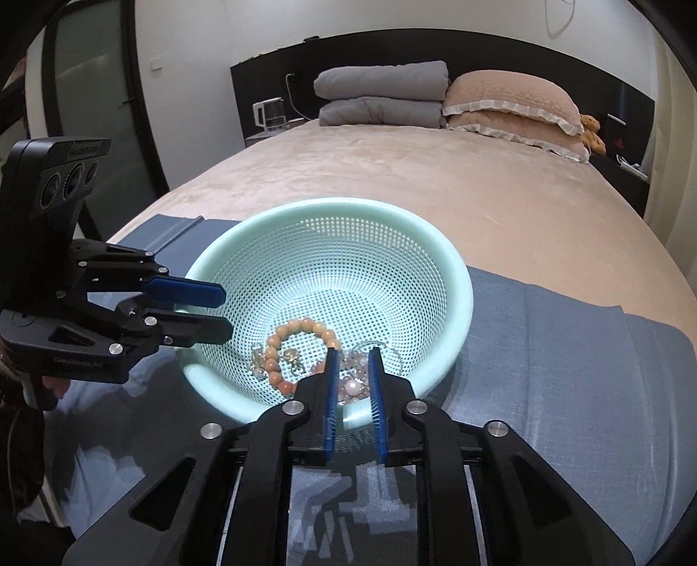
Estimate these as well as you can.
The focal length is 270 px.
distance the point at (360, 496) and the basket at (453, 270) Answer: Straight-line distance, the point at (360, 496) to the basket at (453, 270): 16.4 cm.
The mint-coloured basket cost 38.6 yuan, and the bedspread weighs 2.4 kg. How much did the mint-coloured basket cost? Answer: The mint-coloured basket cost 38.6 yuan.
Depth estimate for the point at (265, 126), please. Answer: The point at (265, 126) appears at a camera distance of 144.3 cm.
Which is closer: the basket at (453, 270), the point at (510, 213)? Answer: Out of the basket at (453, 270) and the point at (510, 213), closest to the camera is the basket at (453, 270).
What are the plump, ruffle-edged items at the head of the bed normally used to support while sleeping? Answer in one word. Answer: Head
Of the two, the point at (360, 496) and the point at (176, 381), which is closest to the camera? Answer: Out of the point at (360, 496) and the point at (176, 381), closest to the camera is the point at (360, 496).
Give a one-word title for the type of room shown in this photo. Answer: Bedroom
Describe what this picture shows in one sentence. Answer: Two black grippers with blue-edged parts are near a pale mint perforated basket holding beaded jewelry, set on a grey-blue cover at the foot of a bed.
